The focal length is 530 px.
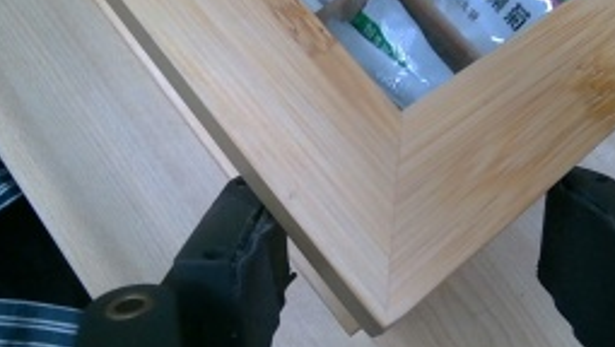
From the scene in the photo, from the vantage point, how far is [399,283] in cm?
7.4

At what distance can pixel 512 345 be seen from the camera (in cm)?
20.2

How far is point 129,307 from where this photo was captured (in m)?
0.07

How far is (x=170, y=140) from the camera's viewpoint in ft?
0.79

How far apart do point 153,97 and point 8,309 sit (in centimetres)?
11.6

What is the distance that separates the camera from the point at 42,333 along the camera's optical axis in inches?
10.13

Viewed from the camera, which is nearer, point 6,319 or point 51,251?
point 6,319

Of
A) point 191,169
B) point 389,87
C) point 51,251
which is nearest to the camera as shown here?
point 389,87

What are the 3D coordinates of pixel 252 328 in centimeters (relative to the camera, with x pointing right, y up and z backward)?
(-0.8, -2.2, -7.7)

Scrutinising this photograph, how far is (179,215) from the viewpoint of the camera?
9.20 inches

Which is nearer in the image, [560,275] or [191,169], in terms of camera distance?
[560,275]

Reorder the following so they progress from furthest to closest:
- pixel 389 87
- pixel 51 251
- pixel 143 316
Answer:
pixel 51 251
pixel 389 87
pixel 143 316

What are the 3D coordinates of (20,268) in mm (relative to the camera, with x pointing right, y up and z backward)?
(-141, -47, -279)

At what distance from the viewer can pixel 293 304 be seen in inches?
8.61

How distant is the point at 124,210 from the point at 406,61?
0.467 ft

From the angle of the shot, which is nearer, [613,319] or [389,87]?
[613,319]

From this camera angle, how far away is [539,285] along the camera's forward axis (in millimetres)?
204

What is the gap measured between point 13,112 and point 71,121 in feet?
0.09

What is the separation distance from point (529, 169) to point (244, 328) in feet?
0.16

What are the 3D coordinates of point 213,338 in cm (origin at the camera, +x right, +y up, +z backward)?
(-1.3, -2.3, -7.4)

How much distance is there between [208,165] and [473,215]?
0.17 meters

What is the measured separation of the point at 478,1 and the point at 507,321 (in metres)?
0.12

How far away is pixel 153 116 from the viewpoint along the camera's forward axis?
245 millimetres
